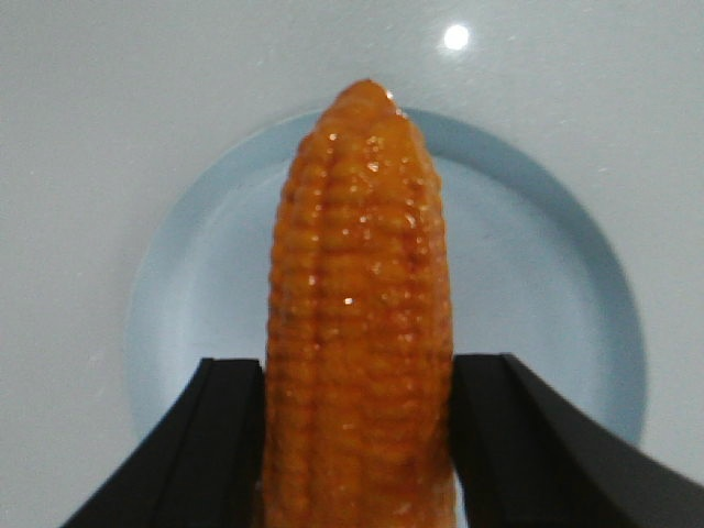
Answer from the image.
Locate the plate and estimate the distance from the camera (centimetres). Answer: (197, 241), 22 cm
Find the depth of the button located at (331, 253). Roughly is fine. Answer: not in frame
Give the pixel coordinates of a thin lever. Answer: no thin lever in view
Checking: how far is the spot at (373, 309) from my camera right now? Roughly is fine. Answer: 10 cm
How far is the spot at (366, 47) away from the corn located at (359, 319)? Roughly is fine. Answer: 15 cm
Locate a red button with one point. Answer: red button not found
